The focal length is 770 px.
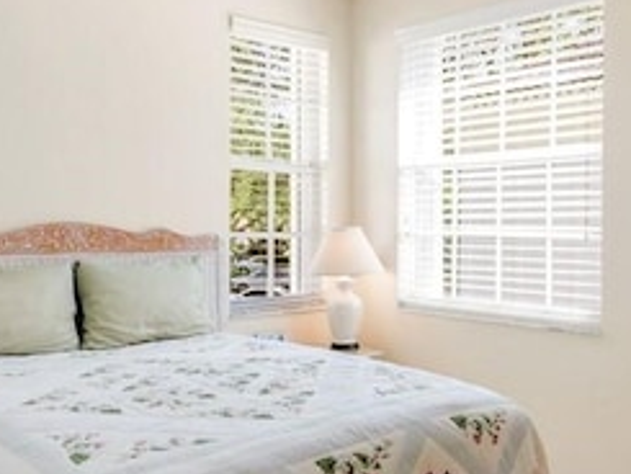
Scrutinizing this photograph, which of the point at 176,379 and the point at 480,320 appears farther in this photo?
the point at 480,320

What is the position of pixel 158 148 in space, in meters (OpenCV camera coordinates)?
(-0.72, -0.42, 3.85)

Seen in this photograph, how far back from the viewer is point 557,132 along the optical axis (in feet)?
11.2

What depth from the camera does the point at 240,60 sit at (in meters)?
4.17

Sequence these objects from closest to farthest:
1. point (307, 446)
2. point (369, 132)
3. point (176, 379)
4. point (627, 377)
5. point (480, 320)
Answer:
point (307, 446) < point (176, 379) < point (627, 377) < point (480, 320) < point (369, 132)

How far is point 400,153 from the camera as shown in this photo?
167 inches

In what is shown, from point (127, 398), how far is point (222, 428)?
49cm

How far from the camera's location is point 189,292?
358 cm

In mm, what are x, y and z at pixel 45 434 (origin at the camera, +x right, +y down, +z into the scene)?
(-642, 481, 1996)

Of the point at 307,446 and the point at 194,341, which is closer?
the point at 307,446

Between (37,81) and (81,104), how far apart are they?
0.20 metres

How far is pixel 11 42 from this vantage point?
11.3 feet

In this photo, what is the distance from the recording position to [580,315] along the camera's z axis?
130 inches

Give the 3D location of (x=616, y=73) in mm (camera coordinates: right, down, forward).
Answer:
(1284, -698, 3117)

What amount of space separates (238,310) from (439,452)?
2.26m

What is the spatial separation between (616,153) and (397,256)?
1499mm

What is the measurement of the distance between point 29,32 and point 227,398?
201cm

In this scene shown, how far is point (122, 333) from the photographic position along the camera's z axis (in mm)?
3324

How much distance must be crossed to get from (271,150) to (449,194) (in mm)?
1012

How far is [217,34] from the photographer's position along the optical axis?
4.02 meters

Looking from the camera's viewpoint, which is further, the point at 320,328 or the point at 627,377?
the point at 320,328

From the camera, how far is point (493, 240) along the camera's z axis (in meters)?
3.75

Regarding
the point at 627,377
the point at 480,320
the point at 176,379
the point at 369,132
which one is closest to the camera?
the point at 176,379
